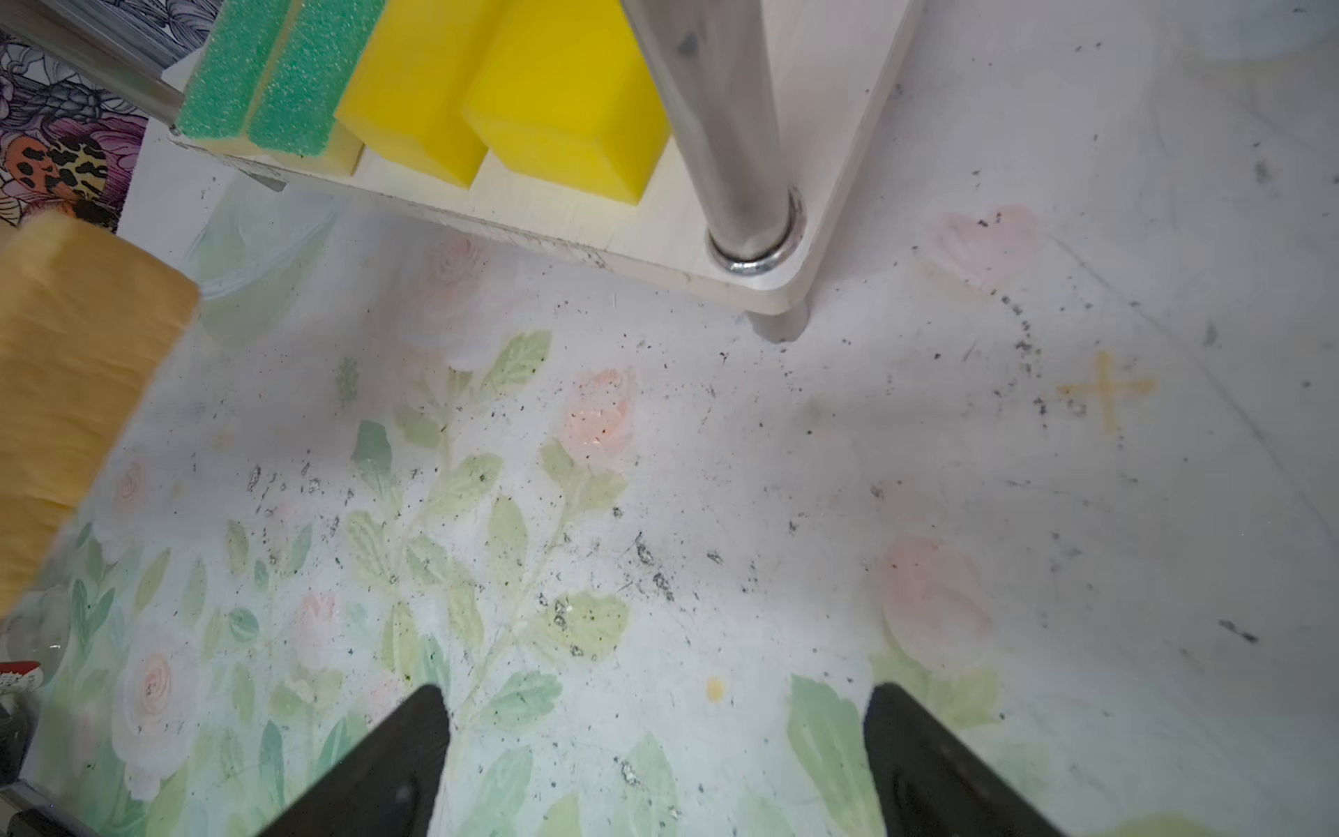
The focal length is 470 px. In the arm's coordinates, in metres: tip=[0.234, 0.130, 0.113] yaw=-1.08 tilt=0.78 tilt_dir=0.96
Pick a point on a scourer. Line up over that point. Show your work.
Scourer: at (429, 39)
Spot straight below the gripper: (757, 630)
Error right in the image ≈ -0.104 m
Error up in the image ≈ 0.221 m
Image right, in the arm's axes = (cos(yaw), sin(yaw)) = (cos(-1.08), sin(-1.08)) = (0.471, -0.882)
Image up, in the arm's axes = (-sin(yaw), cos(yaw)) = (0.882, 0.471)
Move = error right × image right + error up × image up = -0.104 × (0.471, -0.882) + 0.221 × (0.882, 0.471) = (0.146, 0.196) m
Goal = tip + move = (0.234, 0.130) + (0.146, 0.196) = (0.380, 0.326) m
Length of the move = √(0.146² + 0.196²) = 0.244 m
Lined up before moving (within 0.02 m)? 0.244 ≥ 0.02, so no
